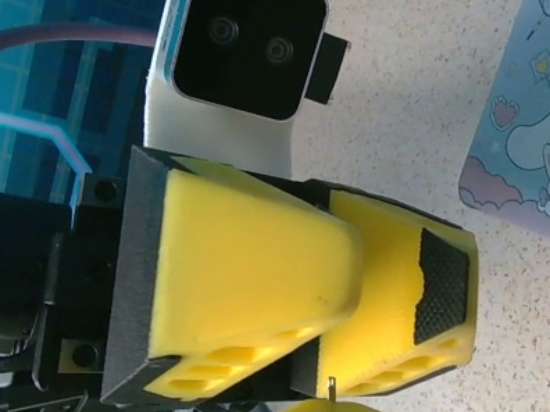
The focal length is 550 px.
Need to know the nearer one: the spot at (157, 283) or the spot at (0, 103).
the spot at (157, 283)
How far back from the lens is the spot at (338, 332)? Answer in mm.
around 137 mm
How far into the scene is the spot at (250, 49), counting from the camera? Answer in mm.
around 167 mm
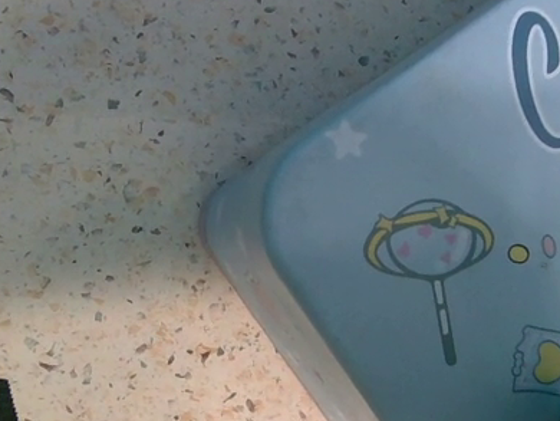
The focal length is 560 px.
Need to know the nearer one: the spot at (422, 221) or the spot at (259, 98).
the spot at (422, 221)
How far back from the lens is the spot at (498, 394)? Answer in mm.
around 88 mm
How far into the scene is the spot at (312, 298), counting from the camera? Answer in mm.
around 80 mm
